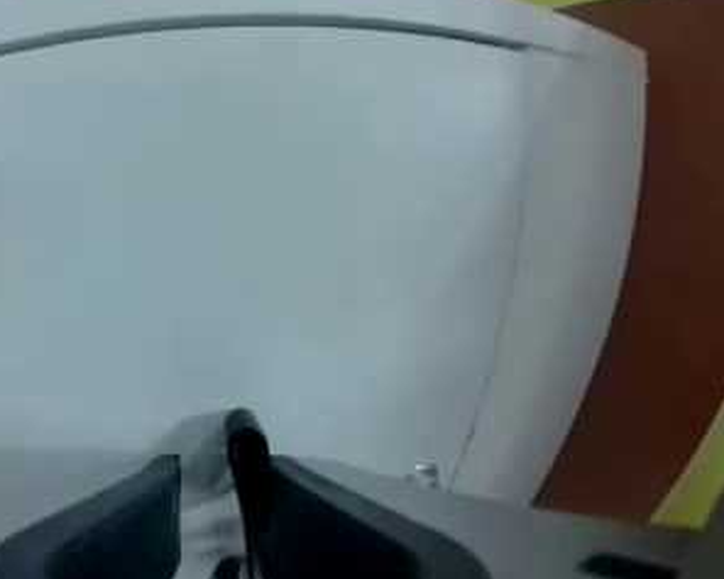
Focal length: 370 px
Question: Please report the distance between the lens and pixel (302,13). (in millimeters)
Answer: 68 millimeters

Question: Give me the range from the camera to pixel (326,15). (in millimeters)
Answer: 70 millimeters

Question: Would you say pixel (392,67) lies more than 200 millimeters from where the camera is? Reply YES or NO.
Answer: NO

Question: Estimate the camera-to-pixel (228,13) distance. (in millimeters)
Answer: 61 millimeters

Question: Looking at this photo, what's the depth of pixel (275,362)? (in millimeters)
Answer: 94 millimeters

